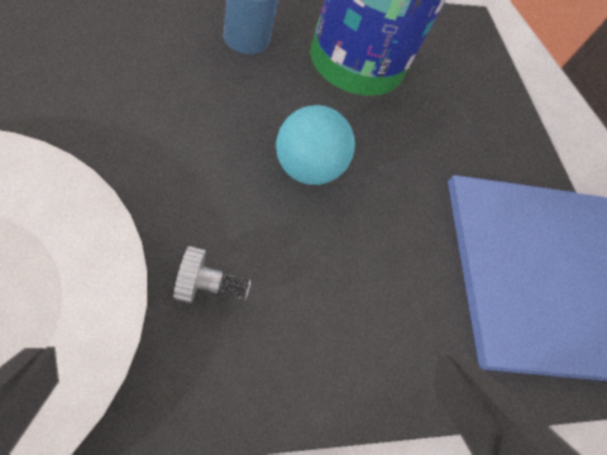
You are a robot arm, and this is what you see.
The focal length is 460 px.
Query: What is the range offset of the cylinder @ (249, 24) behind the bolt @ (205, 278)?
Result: The cylinder @ (249, 24) is farther by 3.0 inches.
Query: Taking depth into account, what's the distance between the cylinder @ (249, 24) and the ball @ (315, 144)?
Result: Roughly 4.0 inches in a straight line.
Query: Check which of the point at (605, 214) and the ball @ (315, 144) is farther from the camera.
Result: The point at (605, 214).
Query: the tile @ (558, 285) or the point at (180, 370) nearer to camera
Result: Closer: the point at (180, 370)
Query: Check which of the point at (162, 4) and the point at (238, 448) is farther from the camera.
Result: The point at (162, 4) is the farther one.
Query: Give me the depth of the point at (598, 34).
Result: About 22.1 inches.
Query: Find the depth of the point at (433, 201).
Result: It's about 10.5 inches away.
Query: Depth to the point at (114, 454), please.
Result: Around 6.7 inches.
